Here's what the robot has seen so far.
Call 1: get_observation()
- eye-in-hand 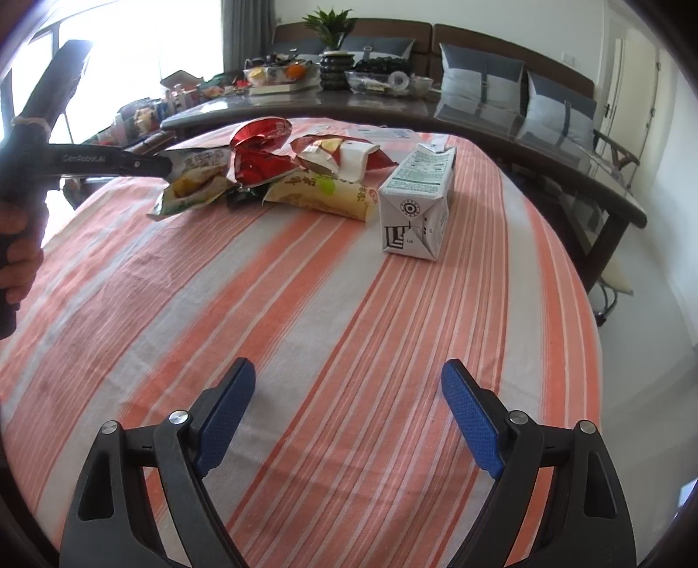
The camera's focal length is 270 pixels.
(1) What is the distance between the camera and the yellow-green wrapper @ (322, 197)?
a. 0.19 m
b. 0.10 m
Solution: a.
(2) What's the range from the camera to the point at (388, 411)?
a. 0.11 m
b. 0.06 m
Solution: a.
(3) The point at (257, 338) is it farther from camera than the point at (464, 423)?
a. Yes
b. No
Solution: a.
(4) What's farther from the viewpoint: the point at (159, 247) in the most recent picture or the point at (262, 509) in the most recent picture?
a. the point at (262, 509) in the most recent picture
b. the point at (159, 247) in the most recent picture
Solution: b.
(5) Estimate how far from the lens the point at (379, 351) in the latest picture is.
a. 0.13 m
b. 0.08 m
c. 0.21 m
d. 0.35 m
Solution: a.
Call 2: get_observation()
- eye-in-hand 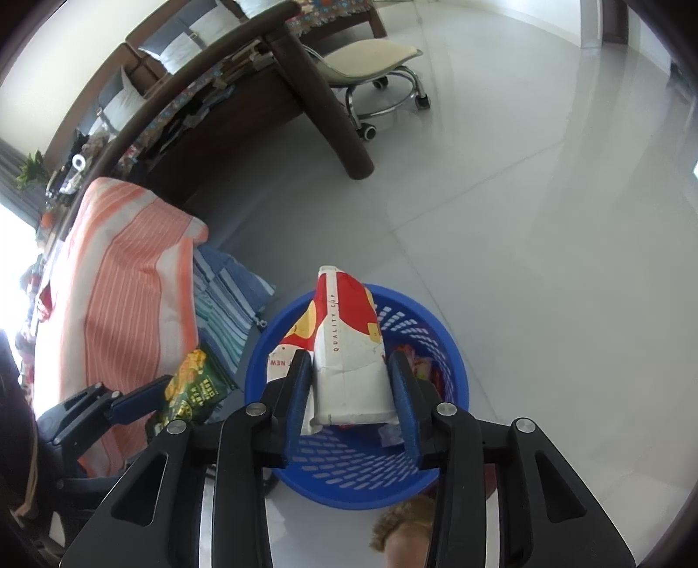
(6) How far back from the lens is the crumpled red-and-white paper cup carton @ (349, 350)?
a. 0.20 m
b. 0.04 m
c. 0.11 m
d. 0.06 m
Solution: c.
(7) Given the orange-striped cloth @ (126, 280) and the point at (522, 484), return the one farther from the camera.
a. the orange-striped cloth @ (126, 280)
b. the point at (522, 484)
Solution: a.
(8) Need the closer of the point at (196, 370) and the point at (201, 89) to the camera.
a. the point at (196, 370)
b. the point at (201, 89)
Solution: a.
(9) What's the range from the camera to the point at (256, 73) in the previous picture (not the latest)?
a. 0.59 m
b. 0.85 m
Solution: a.
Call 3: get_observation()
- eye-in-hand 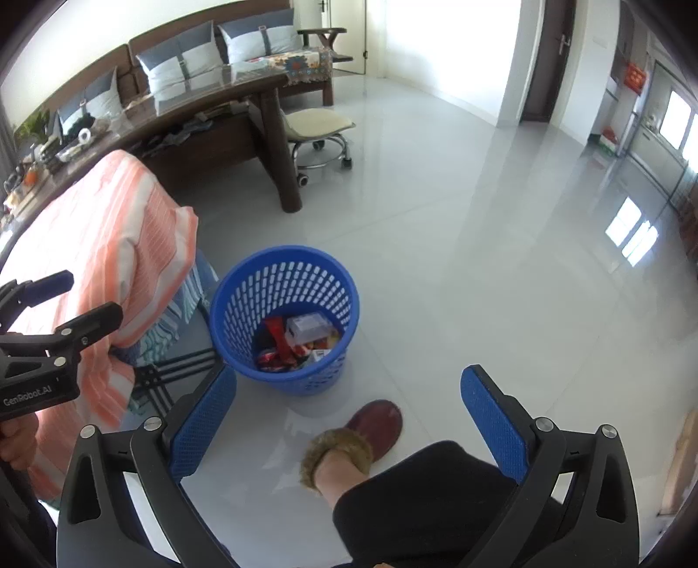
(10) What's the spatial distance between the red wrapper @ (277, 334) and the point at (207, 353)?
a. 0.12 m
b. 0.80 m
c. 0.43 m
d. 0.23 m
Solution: d.
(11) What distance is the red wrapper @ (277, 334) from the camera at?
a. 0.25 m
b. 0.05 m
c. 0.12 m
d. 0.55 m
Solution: d.
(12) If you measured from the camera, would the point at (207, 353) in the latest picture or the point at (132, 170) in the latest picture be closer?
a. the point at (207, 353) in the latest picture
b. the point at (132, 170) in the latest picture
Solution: b.
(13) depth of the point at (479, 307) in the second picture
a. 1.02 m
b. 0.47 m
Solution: b.
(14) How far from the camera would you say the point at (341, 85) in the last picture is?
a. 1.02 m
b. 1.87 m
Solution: b.
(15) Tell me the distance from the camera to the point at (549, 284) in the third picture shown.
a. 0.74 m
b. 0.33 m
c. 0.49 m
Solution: a.
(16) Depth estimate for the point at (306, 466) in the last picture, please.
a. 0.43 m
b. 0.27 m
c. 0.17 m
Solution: a.
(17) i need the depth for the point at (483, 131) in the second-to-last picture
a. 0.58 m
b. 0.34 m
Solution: a.
